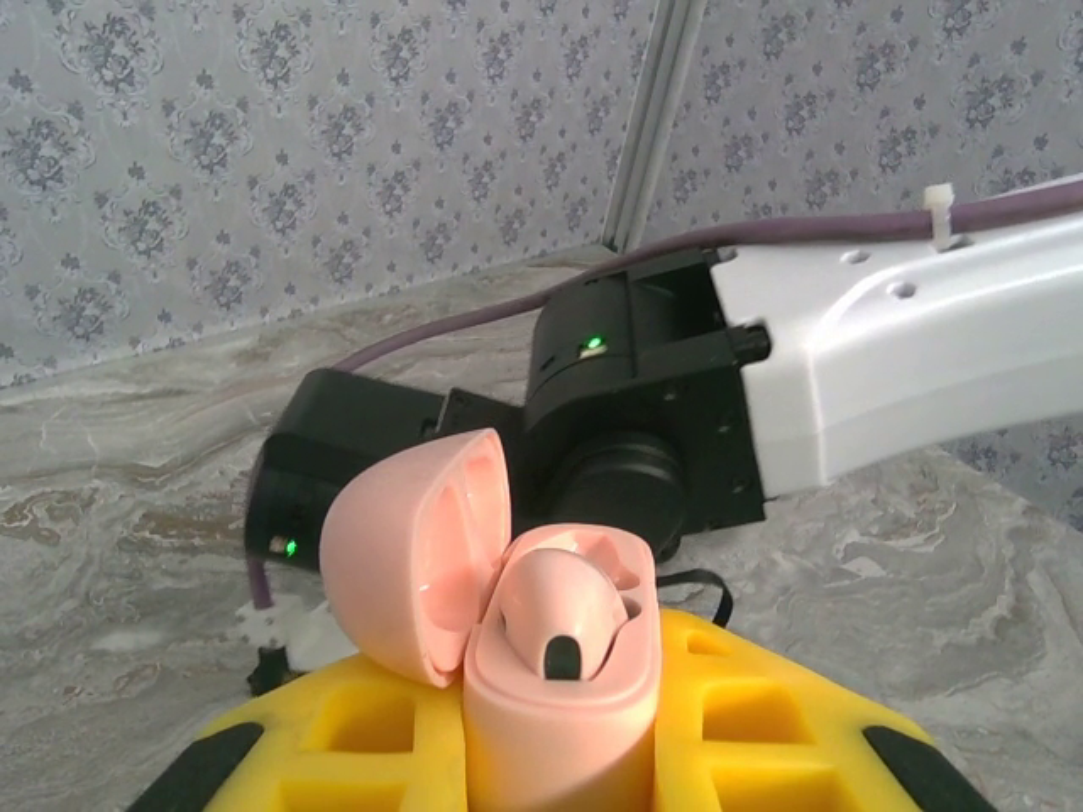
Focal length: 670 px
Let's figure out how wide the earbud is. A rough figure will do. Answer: 13mm
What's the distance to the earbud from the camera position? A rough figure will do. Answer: 65mm
